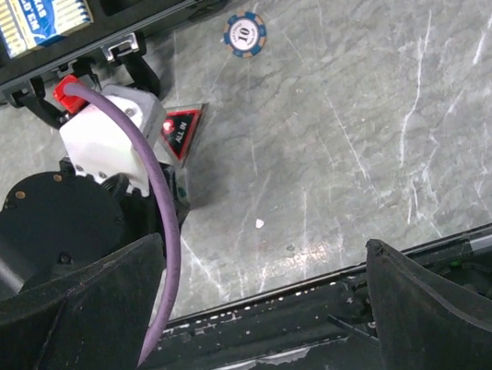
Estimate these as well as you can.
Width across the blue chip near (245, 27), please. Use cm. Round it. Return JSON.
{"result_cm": 4}
